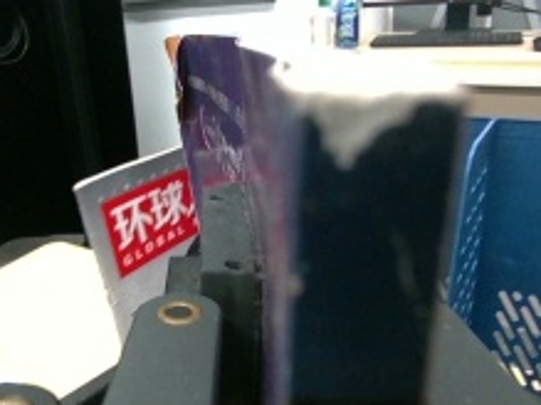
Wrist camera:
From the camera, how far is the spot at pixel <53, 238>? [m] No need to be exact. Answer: ~1.95m.
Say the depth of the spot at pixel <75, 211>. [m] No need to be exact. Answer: ~1.98m.
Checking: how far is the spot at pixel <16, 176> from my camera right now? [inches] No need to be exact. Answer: ~71in.
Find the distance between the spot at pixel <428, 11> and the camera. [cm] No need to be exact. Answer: ~209cm.
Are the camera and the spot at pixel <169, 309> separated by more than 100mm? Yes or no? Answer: No.
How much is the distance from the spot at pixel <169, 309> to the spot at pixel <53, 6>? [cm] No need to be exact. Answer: ~180cm.
